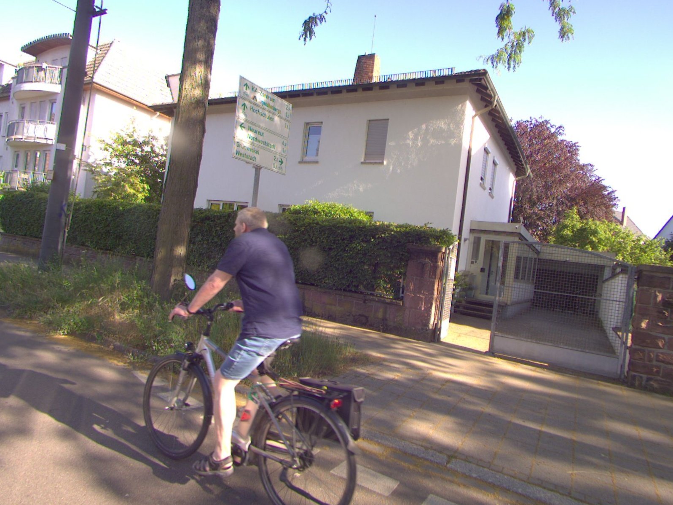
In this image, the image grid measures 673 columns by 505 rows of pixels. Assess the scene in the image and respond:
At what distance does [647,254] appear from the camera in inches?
947

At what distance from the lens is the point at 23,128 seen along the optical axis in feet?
79.9

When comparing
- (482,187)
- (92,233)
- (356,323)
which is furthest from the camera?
(482,187)

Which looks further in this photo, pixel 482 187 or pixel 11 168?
pixel 11 168

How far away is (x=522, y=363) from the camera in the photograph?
6926 millimetres

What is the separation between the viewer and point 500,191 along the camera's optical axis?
18368 mm

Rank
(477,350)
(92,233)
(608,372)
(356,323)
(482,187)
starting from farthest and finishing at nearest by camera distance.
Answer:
1. (482,187)
2. (92,233)
3. (356,323)
4. (477,350)
5. (608,372)

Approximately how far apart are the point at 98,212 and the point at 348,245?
9.26 meters

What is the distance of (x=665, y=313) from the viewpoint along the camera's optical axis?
5875 millimetres

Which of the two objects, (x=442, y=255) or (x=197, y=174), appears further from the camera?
(x=442, y=255)

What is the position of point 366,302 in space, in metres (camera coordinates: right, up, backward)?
(0.64, -0.98, -8.48)

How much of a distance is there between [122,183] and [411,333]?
17282 millimetres

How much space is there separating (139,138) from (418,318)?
20.2m

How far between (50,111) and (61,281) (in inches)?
897

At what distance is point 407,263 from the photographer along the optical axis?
8.12 meters

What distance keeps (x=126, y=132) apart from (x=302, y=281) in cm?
2651

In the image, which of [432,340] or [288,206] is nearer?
[432,340]

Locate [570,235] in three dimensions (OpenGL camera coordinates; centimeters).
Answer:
(1678, 121, -2886)

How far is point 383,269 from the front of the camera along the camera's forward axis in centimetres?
826

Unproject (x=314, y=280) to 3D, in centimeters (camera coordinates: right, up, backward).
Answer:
(-13, -17, -251)

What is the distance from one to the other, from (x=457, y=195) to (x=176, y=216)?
28.9 ft

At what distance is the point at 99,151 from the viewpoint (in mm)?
23957

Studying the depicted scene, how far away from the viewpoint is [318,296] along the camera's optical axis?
254cm
